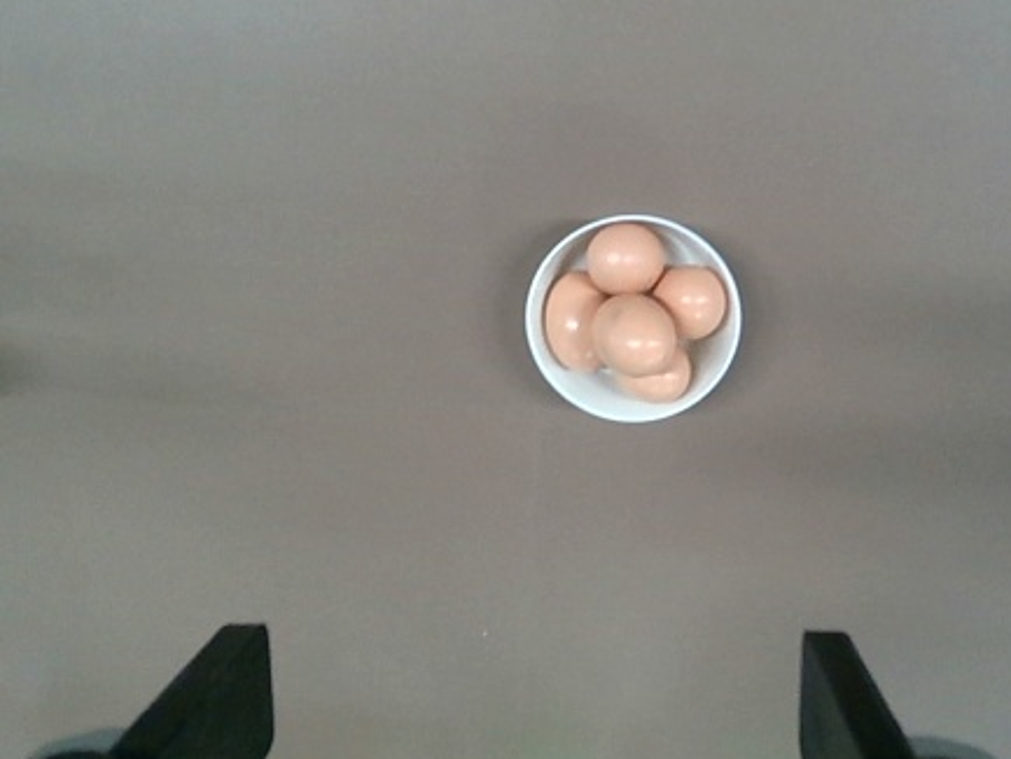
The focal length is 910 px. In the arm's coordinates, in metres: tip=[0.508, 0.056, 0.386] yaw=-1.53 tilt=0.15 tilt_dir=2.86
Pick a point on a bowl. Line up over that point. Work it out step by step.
Bowl: pixel (540, 344)
Spot straight below the gripper: (606, 273)
Offset right in the image ≈ -0.039 m
Offset up in the image ≈ -0.043 m
Image right, in the arm's axes = (cos(yaw), sin(yaw)) = (cos(-1.53), sin(-1.53)) = (0.041, -0.999)
Image up, in the arm's axes = (-sin(yaw), cos(yaw)) = (0.999, 0.041)
Move = offset right × image right + offset up × image up = -0.039 × (0.041, -0.999) + (-0.043) × (0.999, 0.041) = (-0.045, 0.037) m
New position = tip + move = (0.508, 0.056) + (-0.045, 0.037) = (0.463, 0.093) m
Distance to move = √((-0.045)² + 0.037²) = 0.058 m
Lined up to begin with (within 0.02 m)? 0.058 ≥ 0.02, so no
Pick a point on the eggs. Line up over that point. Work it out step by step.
Eggs: pixel (636, 325)
Spot straight below the gripper: (606, 273)
Offset right in the image ≈ 0.016 m
Offset up in the image ≈ -0.025 m
Image right, in the arm's axes = (cos(yaw), sin(yaw)) = (cos(-1.53), sin(-1.53)) = (0.041, -0.999)
Image up, in the arm's axes = (-sin(yaw), cos(yaw)) = (0.999, 0.041)
Move = offset right × image right + offset up × image up = 0.016 × (0.041, -0.999) + (-0.025) × (0.999, 0.041) = (-0.024, -0.017) m
New position = tip + move = (0.508, 0.056) + (-0.024, -0.017) = (0.484, 0.039) m
Distance to move = √((-0.024)² + (-0.017)²) = 0.029 m
Lined up to begin with (within 0.02 m)? 0.029 ≥ 0.02, so no
